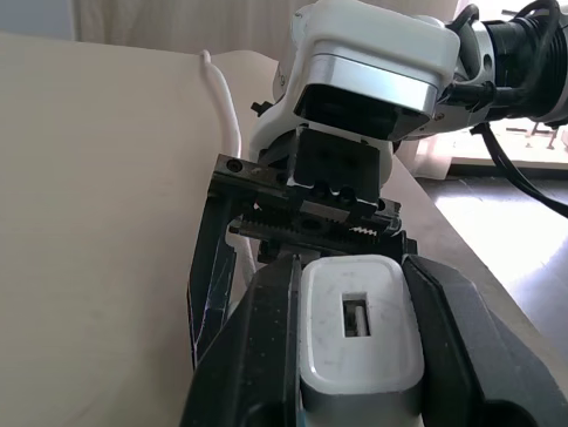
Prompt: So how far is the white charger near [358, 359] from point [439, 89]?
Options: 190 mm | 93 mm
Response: 93 mm

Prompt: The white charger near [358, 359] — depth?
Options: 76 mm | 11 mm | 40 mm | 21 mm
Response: 76 mm

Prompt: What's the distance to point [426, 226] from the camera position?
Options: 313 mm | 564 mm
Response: 313 mm

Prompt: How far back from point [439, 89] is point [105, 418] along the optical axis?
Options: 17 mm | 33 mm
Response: 33 mm

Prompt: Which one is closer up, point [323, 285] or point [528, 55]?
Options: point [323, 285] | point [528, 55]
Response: point [323, 285]

